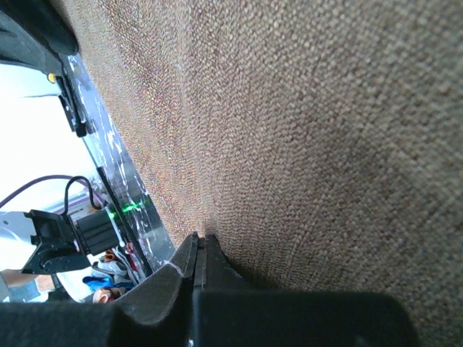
- Find the left/right offset of the cloth located at (338,126) relative to the tips of the gripper.
- 2.7 centimetres right
